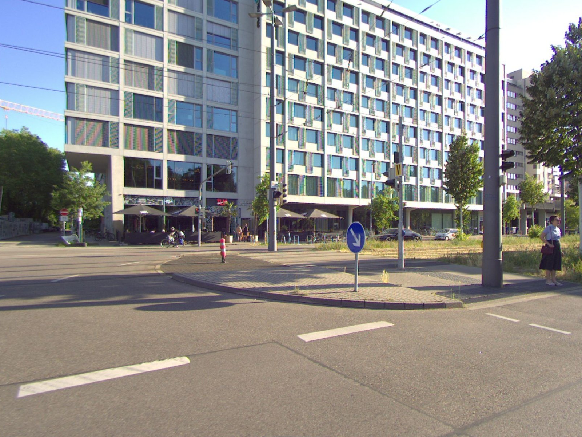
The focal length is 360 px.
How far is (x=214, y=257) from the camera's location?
43.9ft

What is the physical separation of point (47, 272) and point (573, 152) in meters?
16.1

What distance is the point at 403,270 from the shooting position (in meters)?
10.3

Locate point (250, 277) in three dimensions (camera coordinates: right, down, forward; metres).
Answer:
(-0.91, 1.26, 7.91)

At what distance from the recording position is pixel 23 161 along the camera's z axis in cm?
7536

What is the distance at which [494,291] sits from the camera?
7.67 metres

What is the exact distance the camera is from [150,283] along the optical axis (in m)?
7.93

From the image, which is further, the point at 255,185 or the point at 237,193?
the point at 237,193

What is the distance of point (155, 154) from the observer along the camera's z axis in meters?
37.3

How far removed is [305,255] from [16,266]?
9.69 metres

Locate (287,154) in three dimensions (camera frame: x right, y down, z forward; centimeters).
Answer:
(-38, -734, 4311)

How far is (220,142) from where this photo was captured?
4109 centimetres

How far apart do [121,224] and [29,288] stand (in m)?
31.0

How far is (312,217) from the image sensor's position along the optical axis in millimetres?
47580

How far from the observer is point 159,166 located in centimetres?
3773

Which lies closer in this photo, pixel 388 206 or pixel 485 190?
pixel 485 190

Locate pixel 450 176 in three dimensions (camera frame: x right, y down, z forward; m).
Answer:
(11.54, -2.92, 26.15)

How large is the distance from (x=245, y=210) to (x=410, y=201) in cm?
2591

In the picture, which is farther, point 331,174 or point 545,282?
point 331,174

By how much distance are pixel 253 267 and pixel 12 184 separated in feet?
279

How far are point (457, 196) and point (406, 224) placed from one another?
3027 centimetres

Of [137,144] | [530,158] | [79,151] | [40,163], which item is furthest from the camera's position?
[40,163]

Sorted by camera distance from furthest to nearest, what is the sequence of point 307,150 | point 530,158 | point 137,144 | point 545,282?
point 307,150 > point 137,144 > point 530,158 > point 545,282
